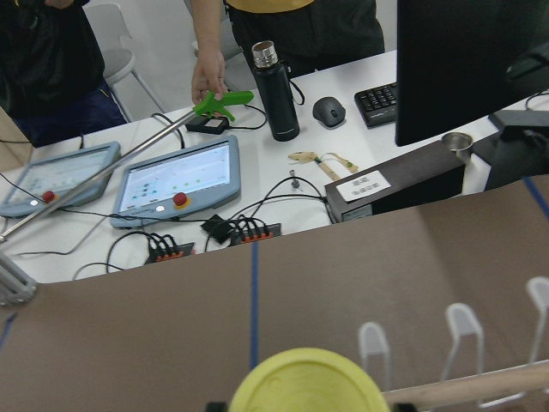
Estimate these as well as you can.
**narrower than 100 mm, the bottle? Reply YES or NO.**
YES.

**Need the bottle's length.**
228 mm.

**Distance of the bottle from the lens?**
838 mm.

